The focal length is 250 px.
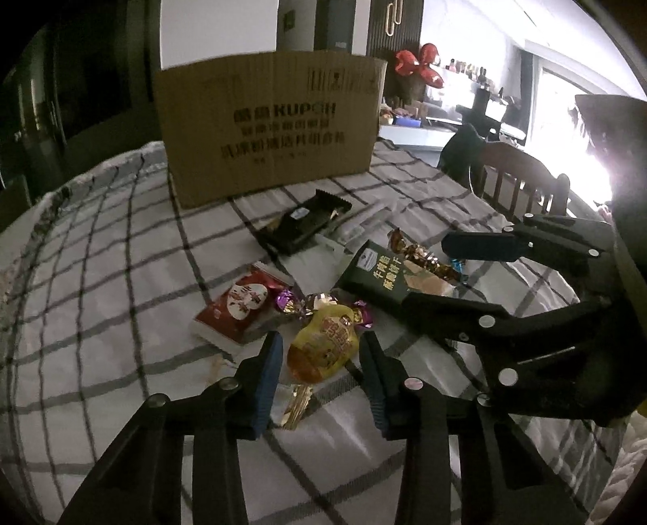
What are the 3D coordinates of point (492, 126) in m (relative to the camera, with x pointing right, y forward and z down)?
(2.364, 2.346, -2.039)

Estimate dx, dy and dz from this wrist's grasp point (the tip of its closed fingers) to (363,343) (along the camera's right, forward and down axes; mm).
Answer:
(19, -23, -4)

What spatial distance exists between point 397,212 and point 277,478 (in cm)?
23.3

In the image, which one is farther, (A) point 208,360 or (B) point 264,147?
(B) point 264,147

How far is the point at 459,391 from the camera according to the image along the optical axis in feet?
0.394

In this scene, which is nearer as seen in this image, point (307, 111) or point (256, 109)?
point (256, 109)

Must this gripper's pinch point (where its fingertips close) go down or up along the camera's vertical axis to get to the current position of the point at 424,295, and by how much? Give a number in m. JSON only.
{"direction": "up", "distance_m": 0.025}

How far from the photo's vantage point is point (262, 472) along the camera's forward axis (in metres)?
0.089

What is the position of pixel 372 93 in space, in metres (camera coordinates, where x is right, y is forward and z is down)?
(0.055, 0.210, -0.193)

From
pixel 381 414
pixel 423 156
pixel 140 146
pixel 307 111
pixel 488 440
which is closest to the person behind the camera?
pixel 488 440

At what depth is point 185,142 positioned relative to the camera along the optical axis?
0.574 ft

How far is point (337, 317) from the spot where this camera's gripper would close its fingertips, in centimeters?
1.5

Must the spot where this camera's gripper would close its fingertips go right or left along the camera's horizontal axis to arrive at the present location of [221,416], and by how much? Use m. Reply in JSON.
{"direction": "left", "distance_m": 0.029}

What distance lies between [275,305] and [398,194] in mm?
202

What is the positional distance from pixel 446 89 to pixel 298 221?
329.4 cm

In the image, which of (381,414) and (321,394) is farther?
(321,394)

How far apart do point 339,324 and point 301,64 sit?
0.219m

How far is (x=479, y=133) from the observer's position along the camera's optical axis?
99.78 inches

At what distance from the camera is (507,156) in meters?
0.367

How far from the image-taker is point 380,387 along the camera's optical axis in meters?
0.078

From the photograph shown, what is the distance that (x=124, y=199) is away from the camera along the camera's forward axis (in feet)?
0.826

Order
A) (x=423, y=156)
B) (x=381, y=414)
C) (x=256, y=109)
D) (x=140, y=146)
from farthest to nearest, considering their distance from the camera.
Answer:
(x=423, y=156), (x=140, y=146), (x=256, y=109), (x=381, y=414)

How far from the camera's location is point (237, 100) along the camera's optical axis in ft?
0.551

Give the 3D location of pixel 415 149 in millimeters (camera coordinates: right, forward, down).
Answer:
(985, 2216, -1306)

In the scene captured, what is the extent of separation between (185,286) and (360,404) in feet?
0.460

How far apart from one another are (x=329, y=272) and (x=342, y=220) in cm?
5.7

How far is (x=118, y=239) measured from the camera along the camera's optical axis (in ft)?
0.639
